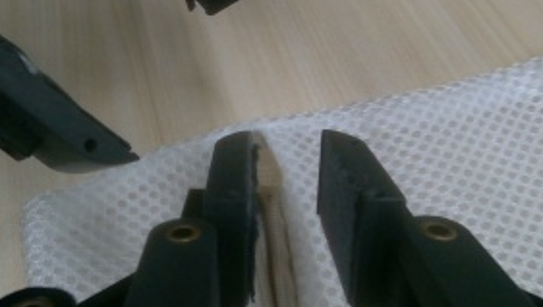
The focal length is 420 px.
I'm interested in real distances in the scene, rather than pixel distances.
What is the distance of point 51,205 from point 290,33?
11.2cm

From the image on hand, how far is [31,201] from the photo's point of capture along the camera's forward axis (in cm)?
14.0

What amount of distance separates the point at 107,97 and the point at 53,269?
0.07m

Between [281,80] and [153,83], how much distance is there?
0.164 feet

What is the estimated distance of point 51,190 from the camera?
143 mm

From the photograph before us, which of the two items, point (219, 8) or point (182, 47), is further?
point (182, 47)

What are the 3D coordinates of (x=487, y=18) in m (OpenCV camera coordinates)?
(0.089, -0.056, 0.176)

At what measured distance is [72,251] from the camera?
0.438 ft

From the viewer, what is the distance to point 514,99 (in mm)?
157

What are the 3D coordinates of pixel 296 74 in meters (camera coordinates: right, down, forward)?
(0.010, -0.031, 0.165)

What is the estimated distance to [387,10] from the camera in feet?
0.58

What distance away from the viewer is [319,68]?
16.6 centimetres

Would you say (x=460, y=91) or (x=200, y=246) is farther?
(x=460, y=91)

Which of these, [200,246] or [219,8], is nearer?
[200,246]

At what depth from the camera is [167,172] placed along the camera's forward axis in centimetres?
14.5

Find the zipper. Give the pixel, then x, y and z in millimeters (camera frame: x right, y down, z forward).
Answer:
(279,232), at (2, 25, 135)

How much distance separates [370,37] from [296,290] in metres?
0.10

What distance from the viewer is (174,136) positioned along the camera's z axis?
154 millimetres
